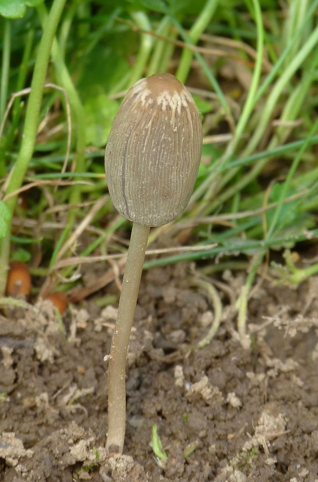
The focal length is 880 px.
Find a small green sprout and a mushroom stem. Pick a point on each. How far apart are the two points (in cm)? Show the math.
Small green sprout: pixel (157, 444), depth ≈ 18.6 cm
Mushroom stem: pixel (124, 337), depth ≈ 17.5 cm
Offset across the image ≈ 2.5 cm
Depth offset = 18.6 - 17.5 = 1.1 cm
Total distance = √(offset across the image² + depth offset²) = √(2.5² + 1.1²) = 2.7 cm
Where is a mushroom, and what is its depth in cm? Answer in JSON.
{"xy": [146, 196], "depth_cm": 15.8}
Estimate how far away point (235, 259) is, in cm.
24.3
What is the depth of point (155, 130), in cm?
15.3
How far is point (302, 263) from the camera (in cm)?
24.2
